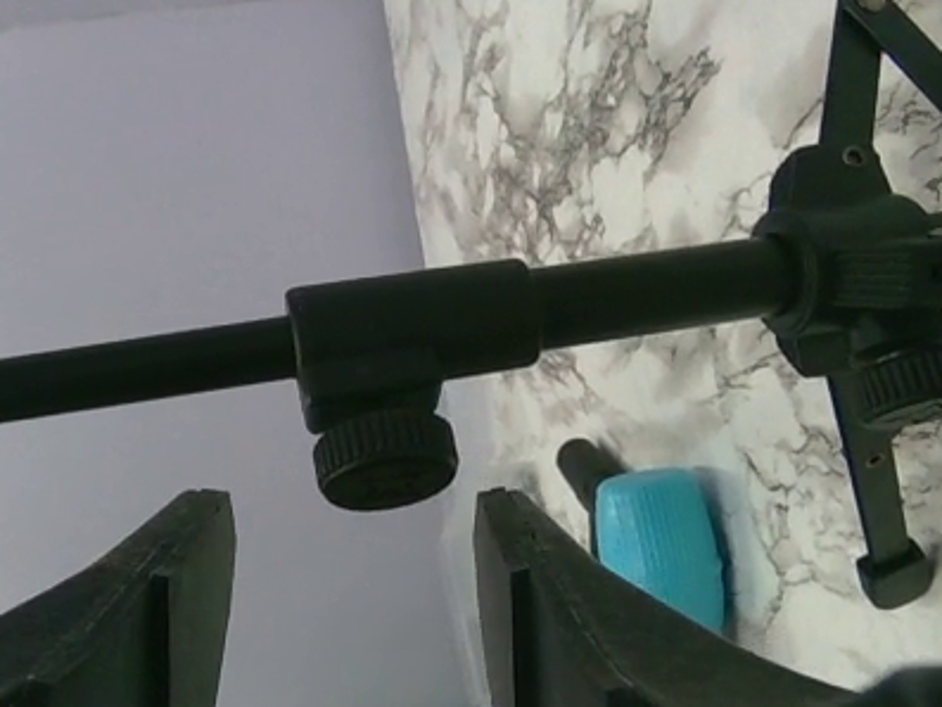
the small black tripod stand near column 848, row 269 distance along gripper axis	32 mm
the small black tripod stand near column 848, row 269 L/R	Right
the stand knob near column 383, row 459 sideways correction	Right: 5 mm
